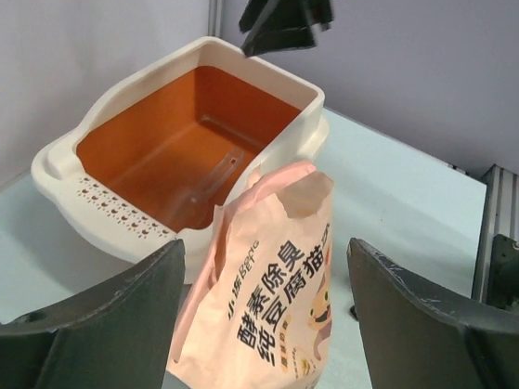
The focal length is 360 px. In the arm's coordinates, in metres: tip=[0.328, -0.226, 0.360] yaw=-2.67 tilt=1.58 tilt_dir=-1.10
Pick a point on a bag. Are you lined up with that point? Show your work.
Bag: pixel (250, 348)
Where the gripper would land if it went straight down: (234, 358)
Error right in the picture ≈ 0.013 m
Error up in the picture ≈ 0.012 m
Picture right, in the arm's axes = (cos(yaw), sin(yaw)) = (cos(-2.67), sin(-2.67)) = (-0.891, -0.454)
Picture up, in the arm's axes = (-sin(yaw), cos(yaw)) = (0.454, -0.891)
Move = error right × picture right + error up × picture up = 0.013 × (-0.891, -0.454) + 0.012 × (0.454, -0.891) = (-0.006, -0.017) m
Goal = tip + move = (0.328, -0.226) + (-0.006, -0.017) = (0.322, -0.243) m
Distance to move = √((-0.006)² + (-0.017)²) = 0.018 m
Lined up (within 0.02 m)? 0.018 < 0.02, so yes
